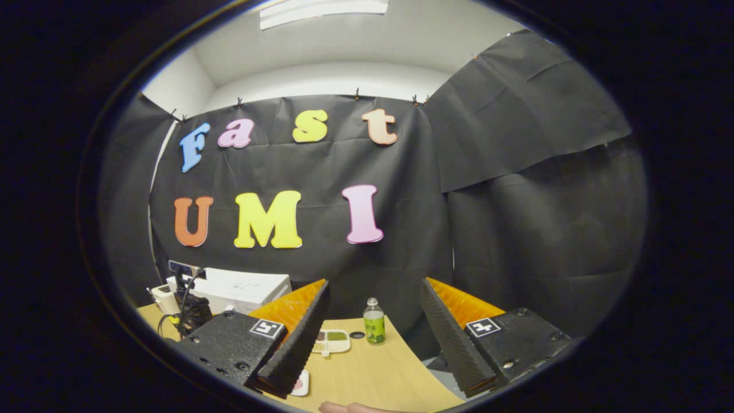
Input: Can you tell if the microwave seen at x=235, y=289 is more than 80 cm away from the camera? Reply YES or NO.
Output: NO
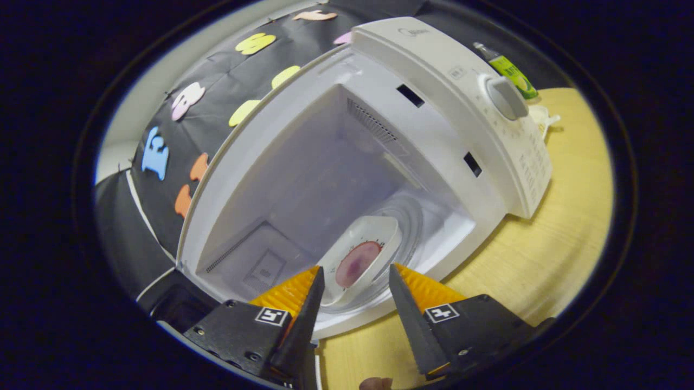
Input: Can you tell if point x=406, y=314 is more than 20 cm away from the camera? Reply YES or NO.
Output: NO
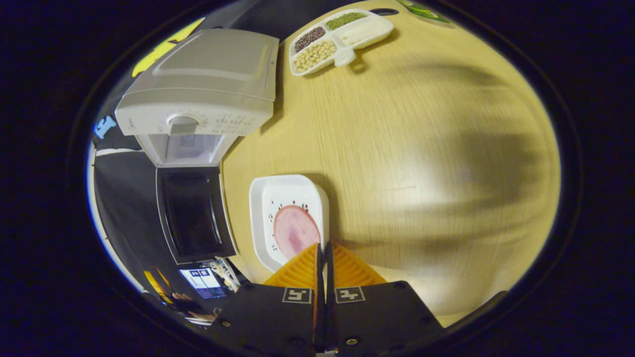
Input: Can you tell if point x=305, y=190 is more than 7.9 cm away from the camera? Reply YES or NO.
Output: YES
